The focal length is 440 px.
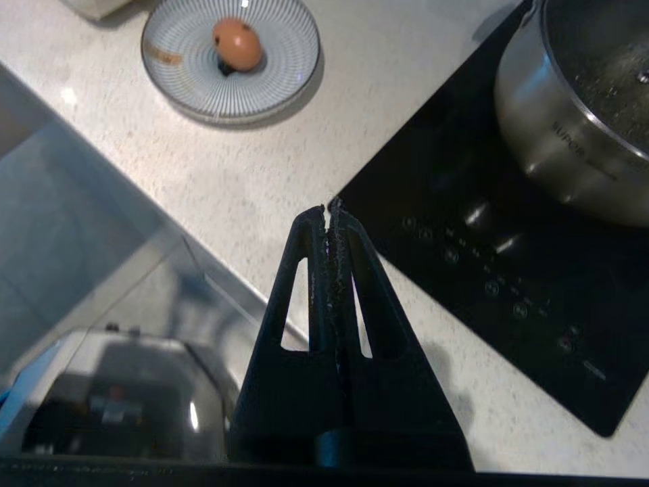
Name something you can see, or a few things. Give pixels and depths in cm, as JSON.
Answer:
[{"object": "spotted egg", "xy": [236, 43], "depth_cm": 41.6}]

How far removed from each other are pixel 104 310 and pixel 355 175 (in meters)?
1.003

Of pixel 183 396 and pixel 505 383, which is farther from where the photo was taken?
pixel 183 396

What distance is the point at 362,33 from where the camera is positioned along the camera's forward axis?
19.64 inches

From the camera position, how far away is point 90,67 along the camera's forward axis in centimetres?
43.6

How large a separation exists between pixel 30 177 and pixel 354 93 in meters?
1.236

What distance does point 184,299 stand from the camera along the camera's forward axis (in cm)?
119.8

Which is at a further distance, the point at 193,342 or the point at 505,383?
the point at 193,342

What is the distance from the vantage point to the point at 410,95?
47.9cm

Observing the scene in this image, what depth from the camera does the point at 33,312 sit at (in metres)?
1.125

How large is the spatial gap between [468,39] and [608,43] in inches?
6.62

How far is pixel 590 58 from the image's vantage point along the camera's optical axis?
377 millimetres

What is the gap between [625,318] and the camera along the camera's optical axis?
0.409 meters

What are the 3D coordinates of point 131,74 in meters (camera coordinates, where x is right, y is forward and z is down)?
(-0.204, 0.441, -0.179)

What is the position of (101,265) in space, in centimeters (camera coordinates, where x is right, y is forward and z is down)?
(-64.7, 120.3, 6.3)

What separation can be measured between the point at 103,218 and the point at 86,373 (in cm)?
56.4

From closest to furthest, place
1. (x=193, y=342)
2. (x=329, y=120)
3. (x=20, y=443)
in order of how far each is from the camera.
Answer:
(x=329, y=120) < (x=20, y=443) < (x=193, y=342)

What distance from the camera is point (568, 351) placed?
390 millimetres
